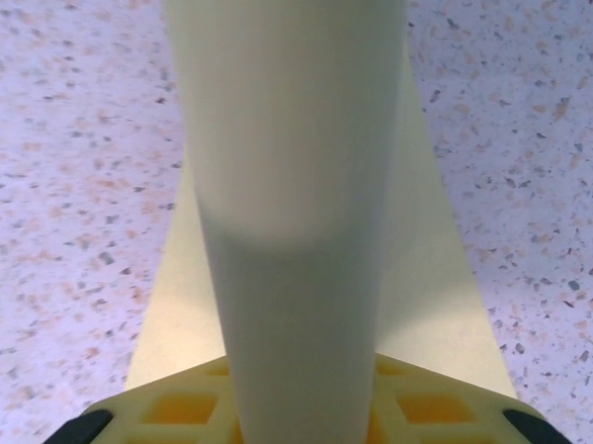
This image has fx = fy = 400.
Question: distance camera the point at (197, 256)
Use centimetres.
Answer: 12.1 centimetres

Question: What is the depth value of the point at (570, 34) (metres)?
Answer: 0.109 metres

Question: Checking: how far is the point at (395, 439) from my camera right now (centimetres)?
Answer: 5.3 centimetres

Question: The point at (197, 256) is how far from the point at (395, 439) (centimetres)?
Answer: 8.3 centimetres

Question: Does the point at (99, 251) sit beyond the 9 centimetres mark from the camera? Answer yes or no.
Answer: yes

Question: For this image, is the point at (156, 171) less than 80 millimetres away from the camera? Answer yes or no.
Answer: no

